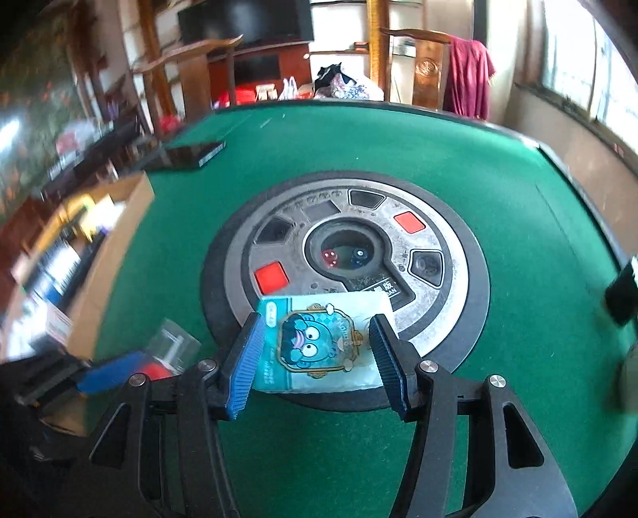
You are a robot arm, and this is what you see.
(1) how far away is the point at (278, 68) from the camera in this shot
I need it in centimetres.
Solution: 161.8 cm
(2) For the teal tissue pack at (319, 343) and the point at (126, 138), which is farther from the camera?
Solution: the point at (126, 138)
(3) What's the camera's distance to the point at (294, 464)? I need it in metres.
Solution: 0.097 m
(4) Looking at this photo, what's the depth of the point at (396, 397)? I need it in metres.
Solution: 0.071 m
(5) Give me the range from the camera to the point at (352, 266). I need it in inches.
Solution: 6.9 in
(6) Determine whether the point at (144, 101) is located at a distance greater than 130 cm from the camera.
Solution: yes
